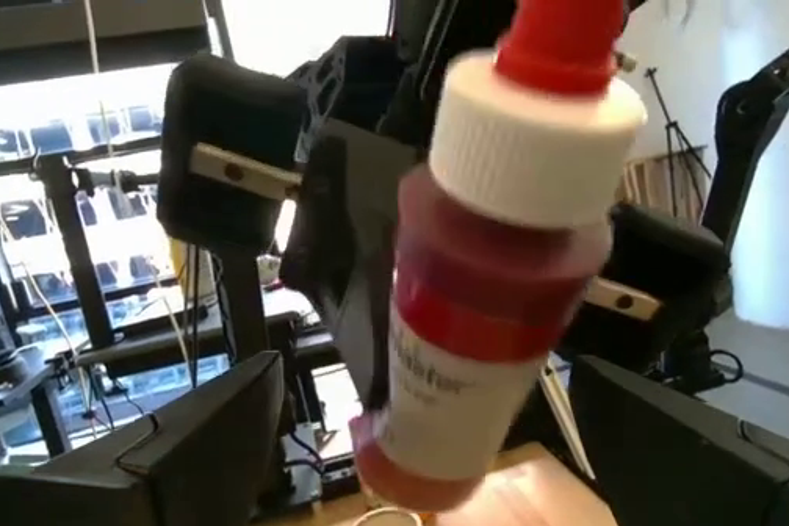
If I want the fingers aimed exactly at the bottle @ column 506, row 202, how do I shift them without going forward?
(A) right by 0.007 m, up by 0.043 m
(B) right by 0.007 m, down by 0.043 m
A

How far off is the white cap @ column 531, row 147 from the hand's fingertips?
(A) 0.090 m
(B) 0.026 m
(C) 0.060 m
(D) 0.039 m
C

